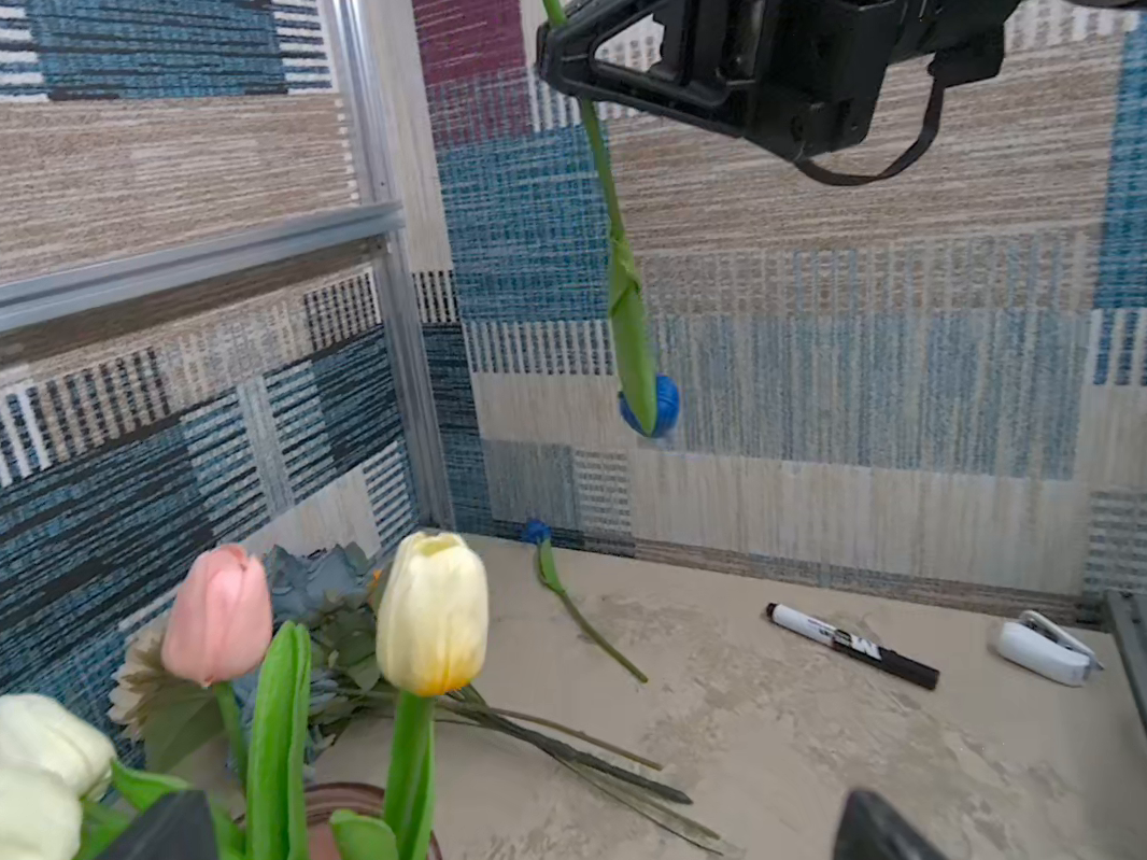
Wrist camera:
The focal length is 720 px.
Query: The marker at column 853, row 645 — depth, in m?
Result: Its depth is about 0.613 m.
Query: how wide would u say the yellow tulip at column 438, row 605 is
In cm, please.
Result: 3.1 cm
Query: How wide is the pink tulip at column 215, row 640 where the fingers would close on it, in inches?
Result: That'd be about 1.3 in.
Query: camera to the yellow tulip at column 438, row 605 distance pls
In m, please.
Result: It's about 0.206 m away.
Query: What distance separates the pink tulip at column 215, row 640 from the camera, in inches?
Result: Maybe 9.3 in.
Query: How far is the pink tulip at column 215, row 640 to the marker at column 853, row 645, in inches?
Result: I'd say 21.6 in.
